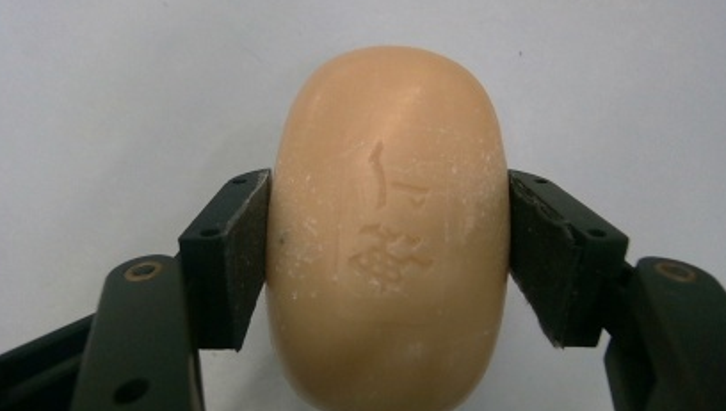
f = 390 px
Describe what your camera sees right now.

A smooth, peach-coloured oval bar that looks like soap sits between my two black gripper fingers. It has faint engraved characters and some small whitish specks on it. The plain background behind it is whitish.

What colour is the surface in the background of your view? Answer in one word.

White

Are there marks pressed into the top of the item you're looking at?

Yes, there are.

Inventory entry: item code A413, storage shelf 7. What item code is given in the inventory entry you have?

The item code is A413.

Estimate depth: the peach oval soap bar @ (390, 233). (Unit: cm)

About 8.0 cm.

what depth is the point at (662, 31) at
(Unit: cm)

About 16.1 cm.

